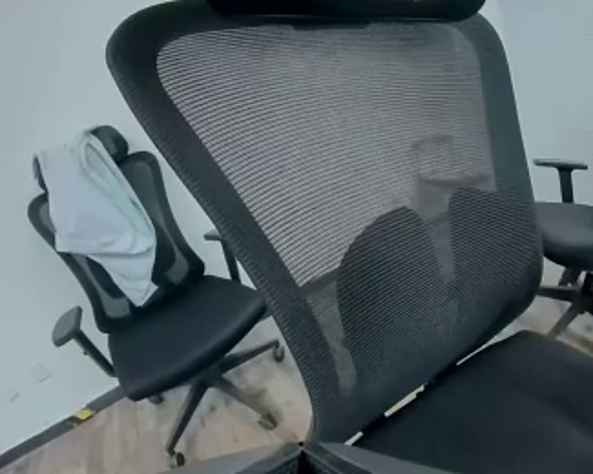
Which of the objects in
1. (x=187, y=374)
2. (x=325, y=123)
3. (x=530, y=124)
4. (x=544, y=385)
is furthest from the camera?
(x=530, y=124)

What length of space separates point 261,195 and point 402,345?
227 millimetres

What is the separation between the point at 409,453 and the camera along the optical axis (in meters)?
0.283

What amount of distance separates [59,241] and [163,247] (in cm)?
37.3

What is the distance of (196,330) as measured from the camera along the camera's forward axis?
0.765 m

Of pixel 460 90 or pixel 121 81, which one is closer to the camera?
pixel 121 81

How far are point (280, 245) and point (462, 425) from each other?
0.367 meters

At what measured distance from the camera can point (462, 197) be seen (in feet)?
1.056

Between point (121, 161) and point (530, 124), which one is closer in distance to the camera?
point (121, 161)

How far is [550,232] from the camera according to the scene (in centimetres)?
62.9

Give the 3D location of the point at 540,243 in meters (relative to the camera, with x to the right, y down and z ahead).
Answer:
(0.388, -0.011, 0.364)

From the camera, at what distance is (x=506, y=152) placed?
0.346 meters

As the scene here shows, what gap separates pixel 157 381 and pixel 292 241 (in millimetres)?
620

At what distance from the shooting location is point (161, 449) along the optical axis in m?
0.802

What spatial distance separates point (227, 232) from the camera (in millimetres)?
232

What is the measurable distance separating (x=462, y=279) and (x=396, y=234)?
0.409ft

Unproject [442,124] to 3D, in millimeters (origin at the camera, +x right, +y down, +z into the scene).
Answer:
(172, -142, 315)

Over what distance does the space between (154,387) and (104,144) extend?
34.34 inches

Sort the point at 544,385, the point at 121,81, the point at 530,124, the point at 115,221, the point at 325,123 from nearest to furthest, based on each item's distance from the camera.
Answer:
1. the point at 121,81
2. the point at 325,123
3. the point at 544,385
4. the point at 115,221
5. the point at 530,124

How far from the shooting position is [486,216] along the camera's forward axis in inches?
13.14

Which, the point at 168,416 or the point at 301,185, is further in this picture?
the point at 168,416

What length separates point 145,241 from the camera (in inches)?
37.37

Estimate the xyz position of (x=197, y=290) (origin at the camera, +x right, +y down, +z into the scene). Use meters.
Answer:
(-0.376, 0.195, 1.005)
